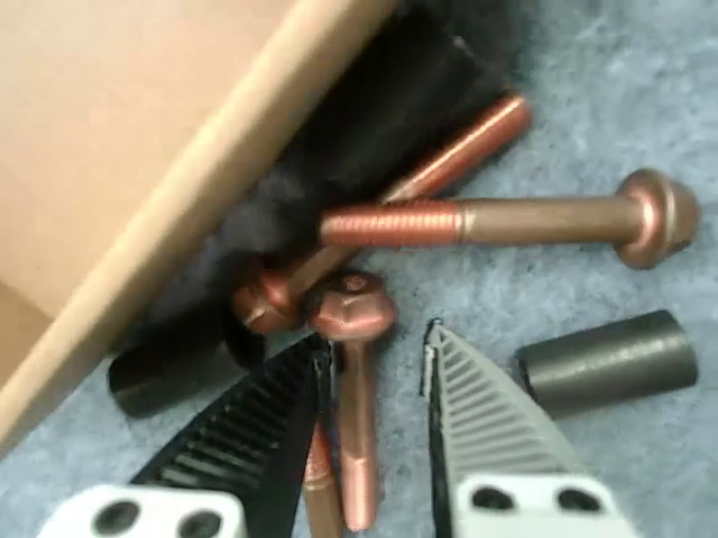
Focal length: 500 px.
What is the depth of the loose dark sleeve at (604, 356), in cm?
11.0
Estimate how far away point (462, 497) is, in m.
0.075
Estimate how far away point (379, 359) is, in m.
0.131
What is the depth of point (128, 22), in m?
0.108
